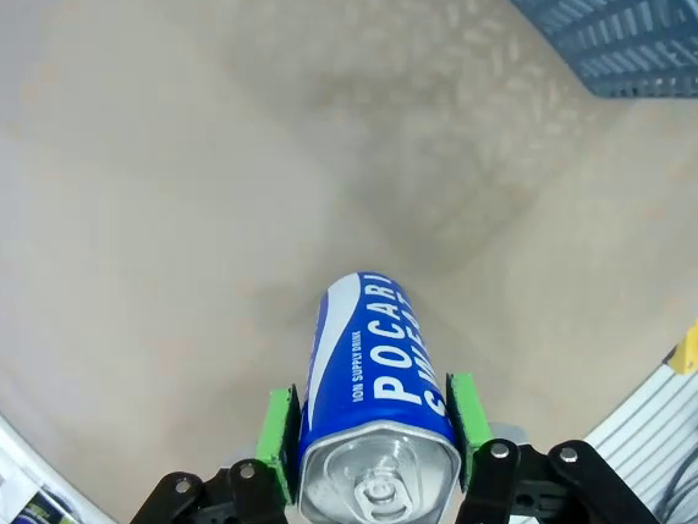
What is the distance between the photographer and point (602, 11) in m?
0.154

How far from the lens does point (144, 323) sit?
258mm

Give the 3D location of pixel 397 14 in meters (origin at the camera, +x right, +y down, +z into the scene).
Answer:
(0.026, -0.137, 0.217)

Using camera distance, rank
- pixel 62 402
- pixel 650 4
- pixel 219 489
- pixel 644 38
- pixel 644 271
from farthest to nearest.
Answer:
pixel 62 402
pixel 644 271
pixel 644 38
pixel 650 4
pixel 219 489

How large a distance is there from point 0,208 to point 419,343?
29.1 centimetres

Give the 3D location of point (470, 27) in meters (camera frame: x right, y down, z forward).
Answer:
(0.067, -0.132, 0.218)

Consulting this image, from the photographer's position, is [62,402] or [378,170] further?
[62,402]

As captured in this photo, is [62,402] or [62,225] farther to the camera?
[62,402]

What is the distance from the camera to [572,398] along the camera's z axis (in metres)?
0.268

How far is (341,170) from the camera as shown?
0.778 ft

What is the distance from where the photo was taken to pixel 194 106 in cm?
22.9

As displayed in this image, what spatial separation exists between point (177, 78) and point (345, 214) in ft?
0.410

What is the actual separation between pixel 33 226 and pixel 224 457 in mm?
206

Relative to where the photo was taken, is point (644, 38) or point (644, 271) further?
point (644, 271)

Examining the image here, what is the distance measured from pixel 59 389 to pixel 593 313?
1.244ft

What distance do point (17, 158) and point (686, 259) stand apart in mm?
462

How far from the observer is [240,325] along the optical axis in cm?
25.7

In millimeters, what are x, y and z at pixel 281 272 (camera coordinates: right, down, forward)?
(-38, 6, 250)

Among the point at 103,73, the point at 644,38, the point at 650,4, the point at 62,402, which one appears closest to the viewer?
the point at 650,4

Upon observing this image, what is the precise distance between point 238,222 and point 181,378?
0.359 feet

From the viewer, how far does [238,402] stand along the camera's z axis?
0.883 feet

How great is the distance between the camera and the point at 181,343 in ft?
0.854

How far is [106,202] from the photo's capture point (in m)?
0.241
